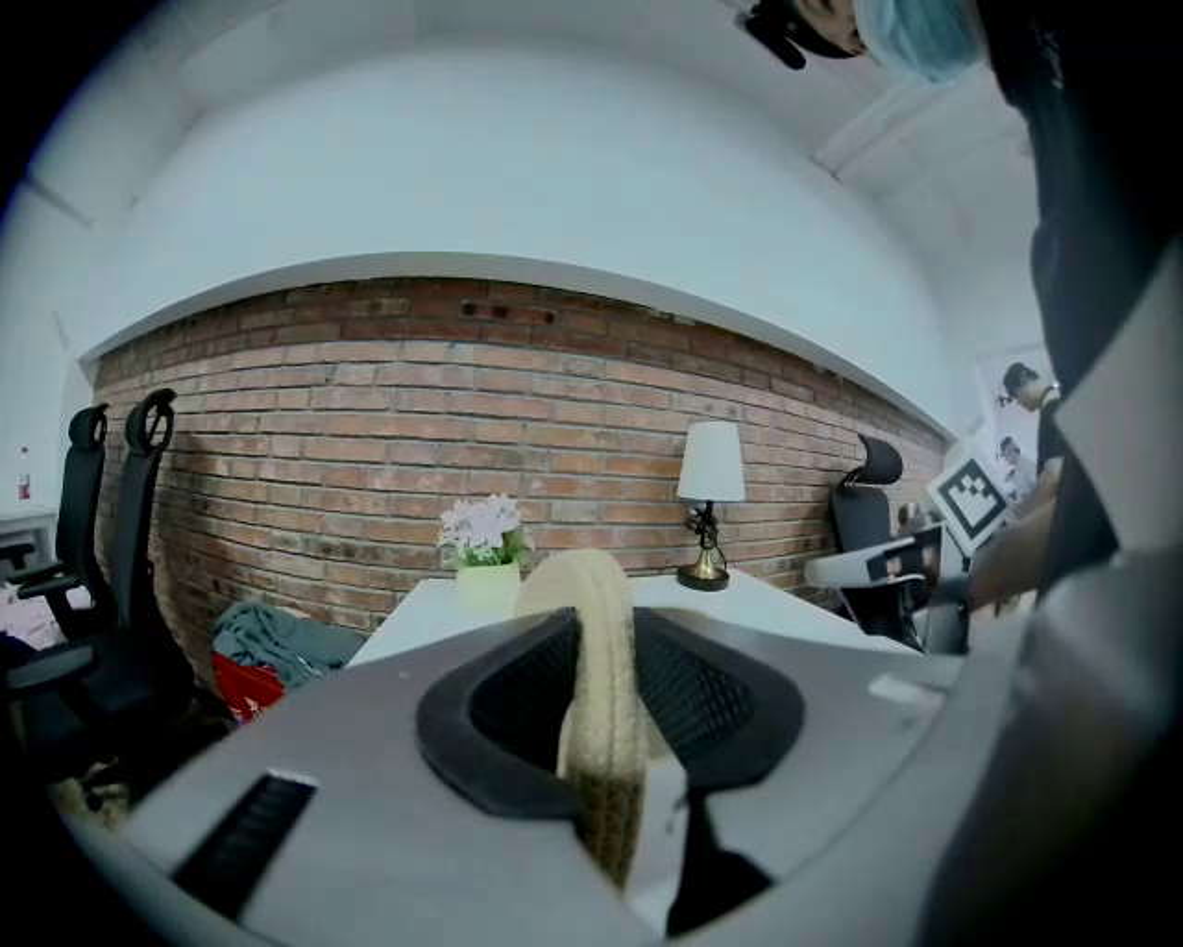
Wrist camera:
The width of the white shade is 14cm.
